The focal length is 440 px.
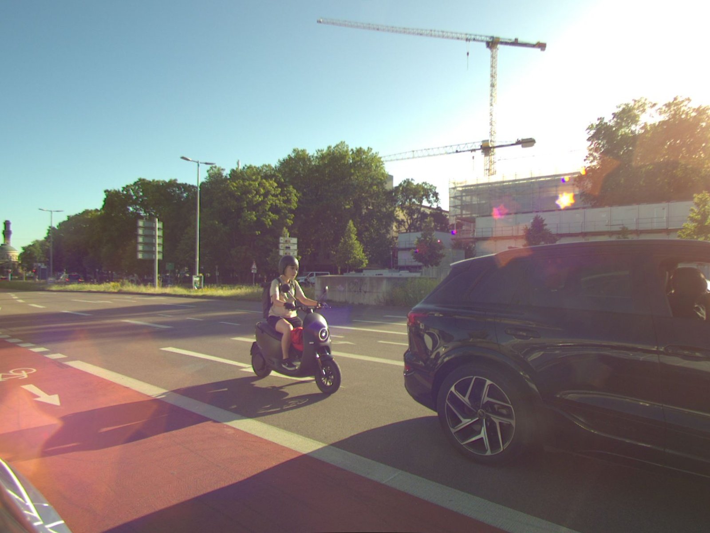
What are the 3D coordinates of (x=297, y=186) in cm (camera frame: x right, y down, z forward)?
(-914, -1253, 7144)

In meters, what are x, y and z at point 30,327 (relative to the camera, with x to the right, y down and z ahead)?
(-9.32, 1.70, 13.05)

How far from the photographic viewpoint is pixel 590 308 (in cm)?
298

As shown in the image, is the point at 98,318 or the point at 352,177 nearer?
the point at 98,318

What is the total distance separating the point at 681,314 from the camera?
8.62ft

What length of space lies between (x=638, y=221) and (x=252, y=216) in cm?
4508

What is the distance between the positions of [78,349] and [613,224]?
47490 millimetres

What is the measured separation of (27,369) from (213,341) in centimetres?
329

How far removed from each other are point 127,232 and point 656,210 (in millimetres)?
79650

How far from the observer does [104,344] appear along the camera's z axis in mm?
9542

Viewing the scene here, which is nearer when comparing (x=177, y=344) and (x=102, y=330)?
(x=177, y=344)

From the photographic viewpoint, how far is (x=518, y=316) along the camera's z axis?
10.2 feet

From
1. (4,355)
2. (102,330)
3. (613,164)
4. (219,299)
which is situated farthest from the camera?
(613,164)

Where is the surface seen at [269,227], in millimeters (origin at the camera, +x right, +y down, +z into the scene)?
(-12163, -5410, 63482)

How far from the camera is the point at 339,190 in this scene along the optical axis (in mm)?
78398

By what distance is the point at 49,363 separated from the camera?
24.9ft

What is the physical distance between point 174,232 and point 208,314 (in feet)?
212

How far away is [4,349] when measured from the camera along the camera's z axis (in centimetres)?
915

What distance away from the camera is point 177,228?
74942 mm

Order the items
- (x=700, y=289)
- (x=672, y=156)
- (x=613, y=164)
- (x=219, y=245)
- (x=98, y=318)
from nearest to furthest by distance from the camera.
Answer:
1. (x=700, y=289)
2. (x=98, y=318)
3. (x=672, y=156)
4. (x=613, y=164)
5. (x=219, y=245)

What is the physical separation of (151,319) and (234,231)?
5221 centimetres

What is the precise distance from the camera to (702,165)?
1745 inches

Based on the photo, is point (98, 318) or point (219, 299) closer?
point (98, 318)
